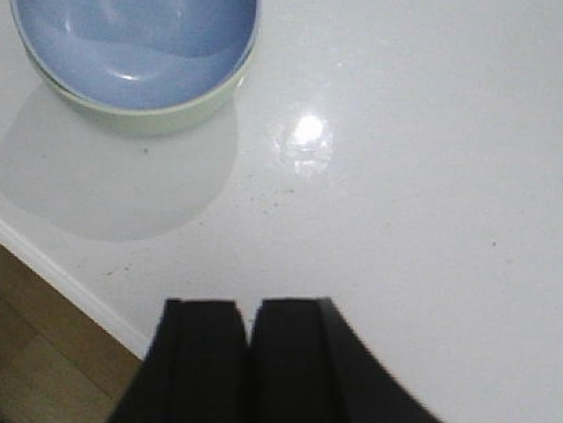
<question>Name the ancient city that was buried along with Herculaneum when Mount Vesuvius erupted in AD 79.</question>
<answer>Pompeii was buried by that eruption.</answer>
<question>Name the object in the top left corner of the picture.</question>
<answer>A blue and pale green bowl</answer>
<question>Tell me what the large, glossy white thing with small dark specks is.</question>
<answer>A white table</answer>
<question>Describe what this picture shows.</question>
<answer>A blue bowl with a pale green outside or outer bowl sits on a glossy white table with some small dark marks, with black gripper fingers at the bottom and a brown wooden floor in the lower left corner.</answer>
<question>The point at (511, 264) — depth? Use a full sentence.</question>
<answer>The point at (511, 264) is at a depth of 39.2 centimetres.</answer>
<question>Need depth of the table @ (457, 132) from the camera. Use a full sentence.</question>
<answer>From the look of it, the table @ (457, 132) is 42.5 centimetres from the camera.</answer>
